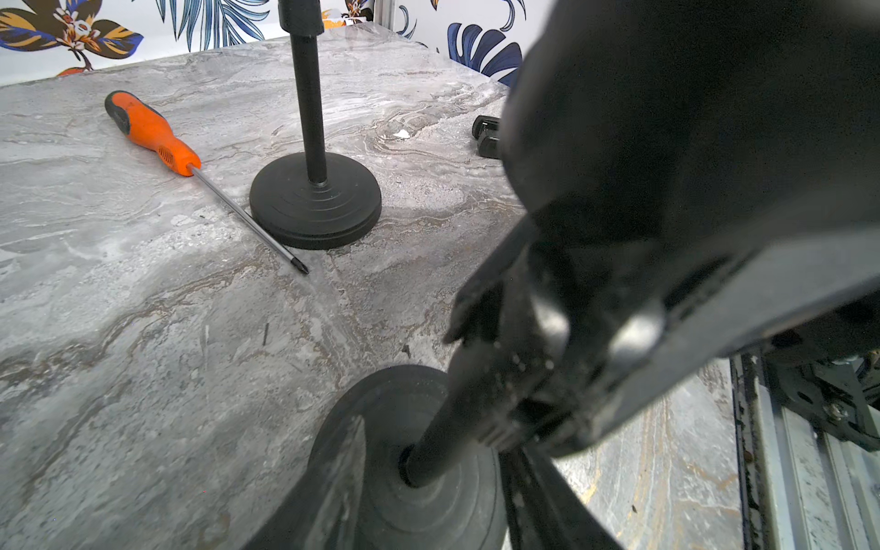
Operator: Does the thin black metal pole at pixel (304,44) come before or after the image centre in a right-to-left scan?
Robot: after
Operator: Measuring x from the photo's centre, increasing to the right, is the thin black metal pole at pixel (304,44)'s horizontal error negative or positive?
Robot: negative
